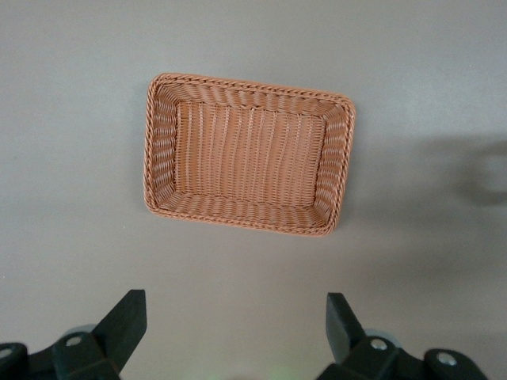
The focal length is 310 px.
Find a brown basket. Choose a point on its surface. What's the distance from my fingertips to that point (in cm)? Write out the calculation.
Where the fingertips would meet: at (236, 309), depth ~ 16.4 cm
Brown basket: at (250, 154), depth ~ 57.6 cm
Ahead = object depth - fingertip depth = 57.6 - 16.4 = 41.2 cm
Right of the fingertips ~ 0.0 cm
Down from the fingertips ~ -13.5 cm
Distance = sqrt(ahead**2 + right**2 + down**2) = sqrt(41.2**2 + 0.0**2 + (-13.5)**2) = 43.4 cm
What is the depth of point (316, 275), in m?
0.623
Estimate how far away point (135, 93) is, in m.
0.563
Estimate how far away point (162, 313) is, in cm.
65.2
